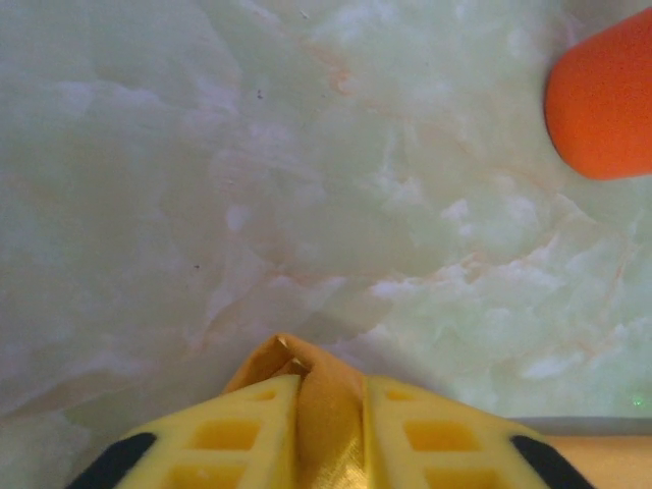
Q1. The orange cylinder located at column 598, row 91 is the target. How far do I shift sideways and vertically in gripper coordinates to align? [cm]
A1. right 8.4 and up 5.4

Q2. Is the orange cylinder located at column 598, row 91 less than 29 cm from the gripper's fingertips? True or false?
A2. True

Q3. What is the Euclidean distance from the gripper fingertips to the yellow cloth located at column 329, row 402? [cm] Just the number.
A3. 1.2

